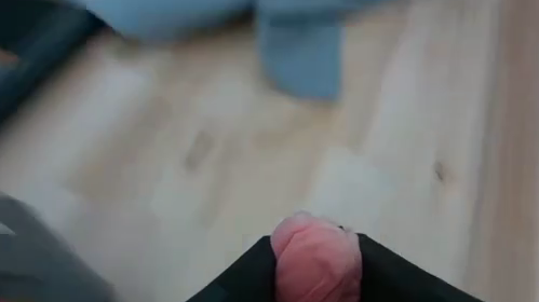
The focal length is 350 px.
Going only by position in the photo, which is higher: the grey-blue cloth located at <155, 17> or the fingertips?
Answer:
In the photo, the grey-blue cloth located at <155, 17> appears higher than the fingertips.
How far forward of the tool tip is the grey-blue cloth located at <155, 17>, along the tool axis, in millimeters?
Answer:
I'd say 210 millimeters.
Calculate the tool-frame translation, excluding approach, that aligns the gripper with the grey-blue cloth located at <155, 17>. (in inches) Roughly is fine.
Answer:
It's 4 inches to the left and 4 inches up in the gripper's frame.
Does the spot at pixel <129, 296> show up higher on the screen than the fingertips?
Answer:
No.
